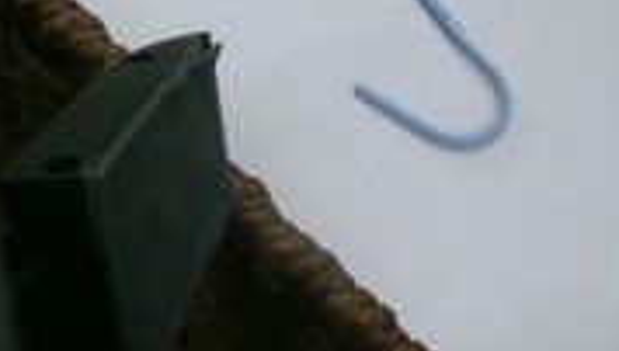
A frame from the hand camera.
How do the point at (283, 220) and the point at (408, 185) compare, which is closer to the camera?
the point at (283, 220)
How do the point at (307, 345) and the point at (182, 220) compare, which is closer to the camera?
the point at (182, 220)
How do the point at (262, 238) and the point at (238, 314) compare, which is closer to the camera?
the point at (262, 238)
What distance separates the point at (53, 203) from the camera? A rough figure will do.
8 centimetres, roughly.
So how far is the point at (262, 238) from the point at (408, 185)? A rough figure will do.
~16 centimetres
